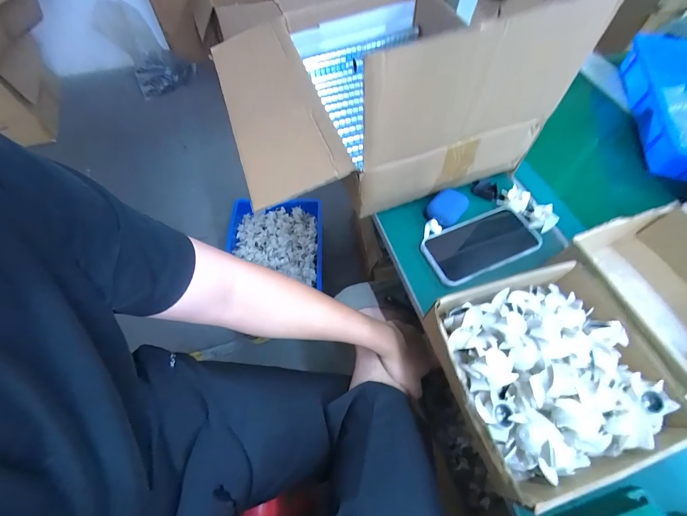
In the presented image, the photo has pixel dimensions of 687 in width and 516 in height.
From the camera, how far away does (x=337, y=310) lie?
1.425ft

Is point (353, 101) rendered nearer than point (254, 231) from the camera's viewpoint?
Yes

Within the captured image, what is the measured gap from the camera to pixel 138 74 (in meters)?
1.79

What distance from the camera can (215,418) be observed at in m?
0.43

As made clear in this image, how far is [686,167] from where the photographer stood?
1.731 feet

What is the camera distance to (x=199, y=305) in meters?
0.34

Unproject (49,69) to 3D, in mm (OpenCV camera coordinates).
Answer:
(-1679, -1072, 1741)

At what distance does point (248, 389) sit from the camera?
1.539 ft

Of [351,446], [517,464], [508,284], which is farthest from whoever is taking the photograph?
[351,446]

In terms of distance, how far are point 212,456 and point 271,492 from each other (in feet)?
0.39

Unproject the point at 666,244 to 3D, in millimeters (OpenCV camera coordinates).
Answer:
(491, -20, 464)

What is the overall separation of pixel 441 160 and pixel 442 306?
0.19 m

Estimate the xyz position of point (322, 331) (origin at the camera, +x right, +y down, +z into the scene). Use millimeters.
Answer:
(-30, 103, 433)

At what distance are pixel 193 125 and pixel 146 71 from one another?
0.55m

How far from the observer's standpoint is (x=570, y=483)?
271mm

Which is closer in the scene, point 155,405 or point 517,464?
point 517,464

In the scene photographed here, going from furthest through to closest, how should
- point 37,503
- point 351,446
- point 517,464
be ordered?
1. point 351,446
2. point 517,464
3. point 37,503

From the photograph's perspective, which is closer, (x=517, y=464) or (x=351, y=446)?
(x=517, y=464)

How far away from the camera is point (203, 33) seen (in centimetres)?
168.1

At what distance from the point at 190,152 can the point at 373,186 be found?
1572mm

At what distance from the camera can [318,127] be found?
0.42 metres

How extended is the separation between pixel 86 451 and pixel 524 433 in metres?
0.37

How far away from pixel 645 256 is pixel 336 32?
69.1 cm
